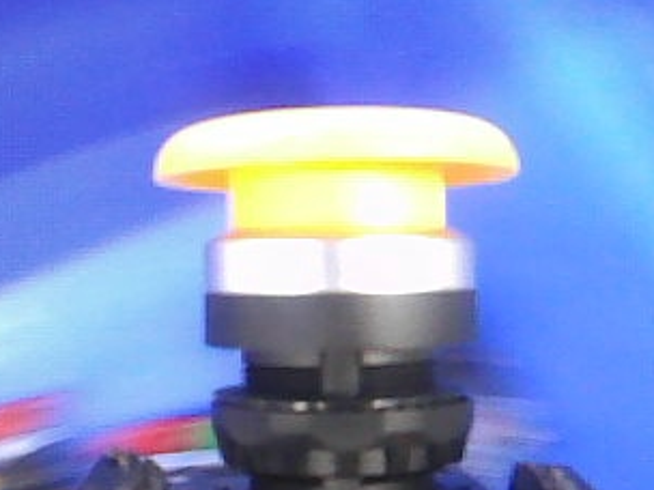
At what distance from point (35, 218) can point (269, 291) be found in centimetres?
35.0

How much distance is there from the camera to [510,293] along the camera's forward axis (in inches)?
13.98

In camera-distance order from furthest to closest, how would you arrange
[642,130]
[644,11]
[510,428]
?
[510,428], [644,11], [642,130]

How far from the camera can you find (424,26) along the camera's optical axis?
34.5 cm

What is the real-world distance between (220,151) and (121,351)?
323 mm

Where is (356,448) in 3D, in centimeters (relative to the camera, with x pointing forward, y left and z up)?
(9.5, -0.3, -1.8)

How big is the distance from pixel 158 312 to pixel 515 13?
0.19 m

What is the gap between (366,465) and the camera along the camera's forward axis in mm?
95

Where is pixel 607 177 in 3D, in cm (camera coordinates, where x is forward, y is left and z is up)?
(27.8, -7.4, 1.8)

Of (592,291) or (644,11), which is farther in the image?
(644,11)

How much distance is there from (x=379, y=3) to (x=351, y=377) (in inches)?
11.41

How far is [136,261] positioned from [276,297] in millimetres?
335

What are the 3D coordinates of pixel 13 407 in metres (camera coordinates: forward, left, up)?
(0.370, 0.110, -0.057)

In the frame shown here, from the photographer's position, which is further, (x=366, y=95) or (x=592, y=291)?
(x=366, y=95)

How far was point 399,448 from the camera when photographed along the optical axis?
0.10m

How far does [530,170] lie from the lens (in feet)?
1.03

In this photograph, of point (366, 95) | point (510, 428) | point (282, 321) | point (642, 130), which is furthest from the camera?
point (366, 95)

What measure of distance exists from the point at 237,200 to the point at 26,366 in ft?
1.06

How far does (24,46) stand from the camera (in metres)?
0.37

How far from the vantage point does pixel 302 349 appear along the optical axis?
9.6cm

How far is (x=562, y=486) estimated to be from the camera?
0.10 meters

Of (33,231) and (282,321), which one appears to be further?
(33,231)

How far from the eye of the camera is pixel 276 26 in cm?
42.8
